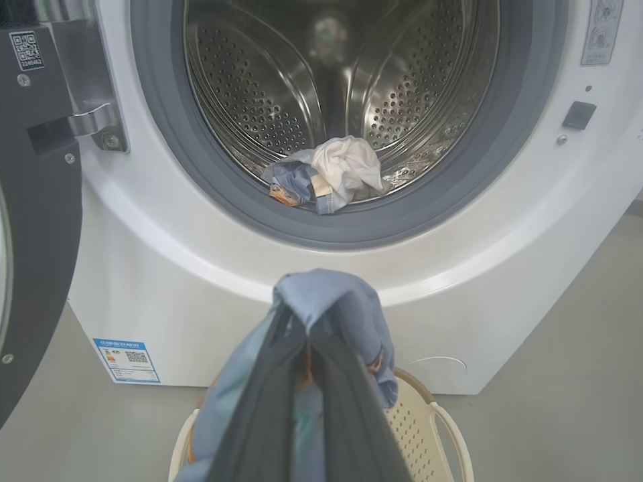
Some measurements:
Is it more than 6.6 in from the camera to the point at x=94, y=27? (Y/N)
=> Y
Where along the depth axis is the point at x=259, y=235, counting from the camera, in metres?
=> Around 0.350 m.
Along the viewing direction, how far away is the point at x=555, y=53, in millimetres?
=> Looks like 255 mm.
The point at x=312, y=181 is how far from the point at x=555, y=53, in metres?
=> ~0.246 m
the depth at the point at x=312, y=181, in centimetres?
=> 38.0 cm or so.
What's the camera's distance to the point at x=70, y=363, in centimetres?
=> Approximately 51.8 cm.
